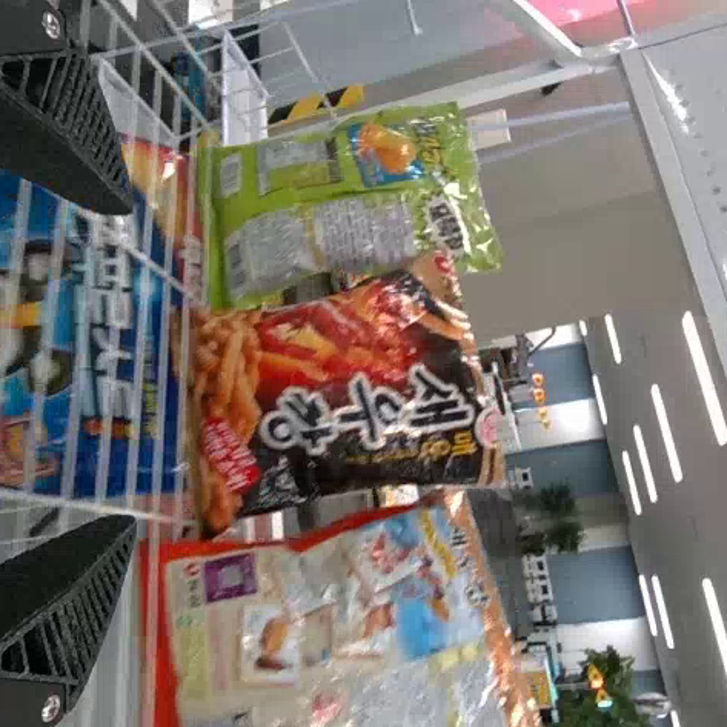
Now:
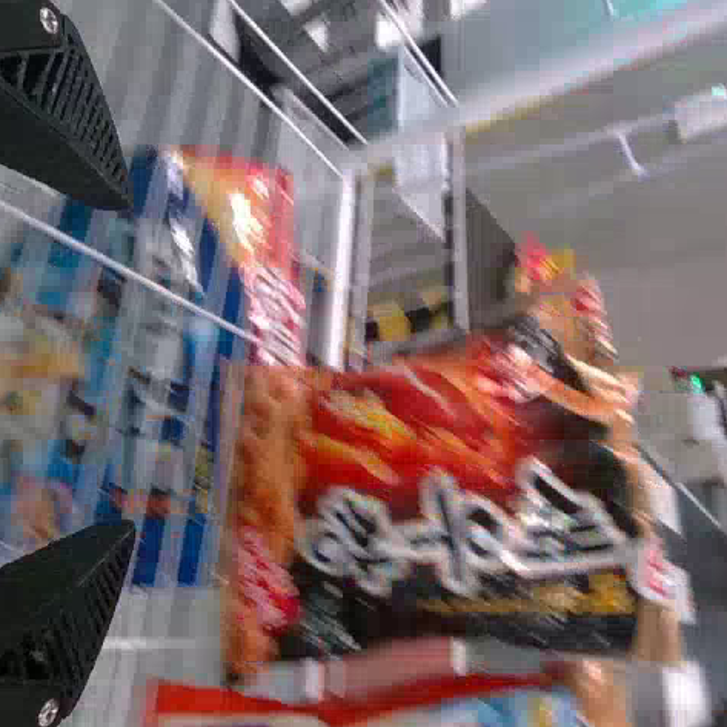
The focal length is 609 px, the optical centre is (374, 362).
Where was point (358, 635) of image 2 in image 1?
[306, 488]
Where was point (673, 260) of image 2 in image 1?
hidden
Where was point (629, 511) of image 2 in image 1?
[474, 390]
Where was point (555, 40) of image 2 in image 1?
[362, 49]
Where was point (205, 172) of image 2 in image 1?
[136, 155]
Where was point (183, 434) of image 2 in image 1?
[133, 368]
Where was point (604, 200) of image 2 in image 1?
hidden
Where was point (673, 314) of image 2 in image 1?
[462, 298]
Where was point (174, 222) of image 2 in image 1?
hidden
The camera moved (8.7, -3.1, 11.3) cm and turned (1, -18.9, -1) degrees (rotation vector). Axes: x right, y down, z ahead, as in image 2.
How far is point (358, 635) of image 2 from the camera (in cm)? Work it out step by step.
Same point in image 1: (306, 488)
Lens distortion: small
With the camera's turn undone = (306, 488) rotated by (-1, 18.9, 1) degrees = (507, 502)
Disparity in x = 507 - 358 = 149 px
Pixels from centre = 507 - 374 = 133 px
Depth = (focal length * move right - pixels from centre * move ahead) / disparity = (609 * 8.7 - 133 * 11.3) / 149 = (5298.3 - 1502.9) / 149 = 3795.4 / 149 = 25.5 cm
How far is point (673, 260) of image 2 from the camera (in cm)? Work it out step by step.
Same point in image 1: hidden, so can't triangulate
Depth by eye ≈ 148.2 cm
